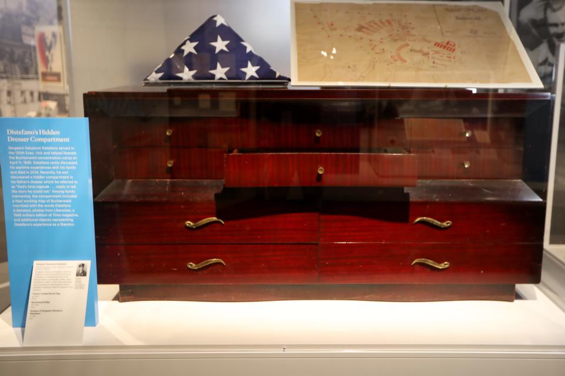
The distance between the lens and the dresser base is 10.6 feet.
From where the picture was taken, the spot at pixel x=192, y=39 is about 10.3 feet away.
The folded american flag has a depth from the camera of 10.3 feet.
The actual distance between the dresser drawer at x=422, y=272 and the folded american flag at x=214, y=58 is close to 3.5 feet.
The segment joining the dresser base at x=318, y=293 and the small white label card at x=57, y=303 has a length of 3.0 feet.
